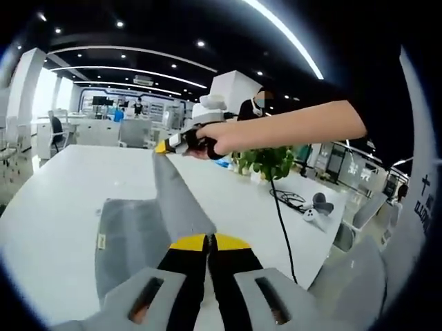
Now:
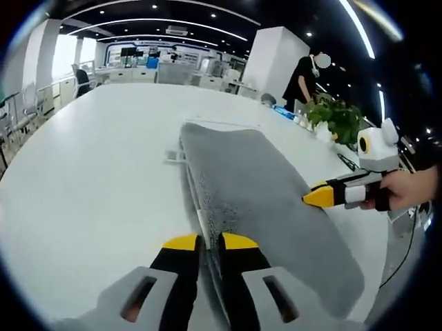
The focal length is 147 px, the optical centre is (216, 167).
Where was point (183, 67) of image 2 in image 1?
[143, 123]
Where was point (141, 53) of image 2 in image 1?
[112, 102]
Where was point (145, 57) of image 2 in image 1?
[114, 107]
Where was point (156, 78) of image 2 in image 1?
[119, 134]
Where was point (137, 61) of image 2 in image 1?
[108, 109]
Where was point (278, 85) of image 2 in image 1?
hidden
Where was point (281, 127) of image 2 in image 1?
[201, 181]
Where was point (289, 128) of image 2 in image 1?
[212, 179]
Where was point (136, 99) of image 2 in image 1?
[92, 167]
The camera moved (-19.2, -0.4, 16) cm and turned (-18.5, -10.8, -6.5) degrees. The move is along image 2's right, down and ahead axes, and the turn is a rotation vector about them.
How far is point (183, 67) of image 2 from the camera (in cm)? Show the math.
Match in image 1: (143, 123)
Lens distortion: too large to triangulate
Depth ~ 191.0 cm
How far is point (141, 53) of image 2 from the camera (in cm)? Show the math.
Match in image 1: (112, 102)
Lens distortion: too large to triangulate
Depth ~ 359.0 cm
